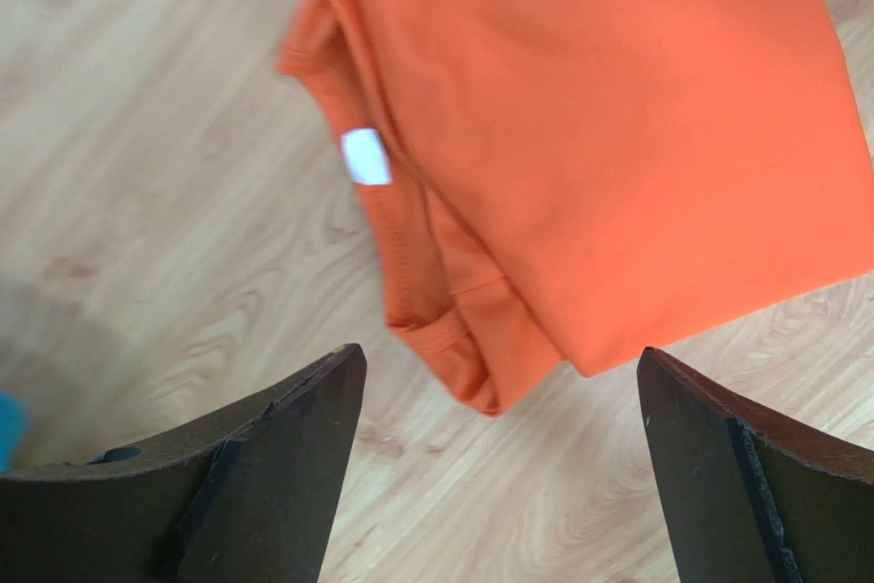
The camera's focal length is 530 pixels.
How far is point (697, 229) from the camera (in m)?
0.24
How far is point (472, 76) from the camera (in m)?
0.22
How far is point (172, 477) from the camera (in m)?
0.06
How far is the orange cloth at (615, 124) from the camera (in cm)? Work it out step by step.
True size ≈ 22.1 cm
Endpoints: (369, 219), (838, 39)
Apparent size = √((838 − 369)² + (219 − 39)²) = 502 px
Depth = focal length × true size / apparent size = 530 × 22.1 / 502 = 23.3 cm
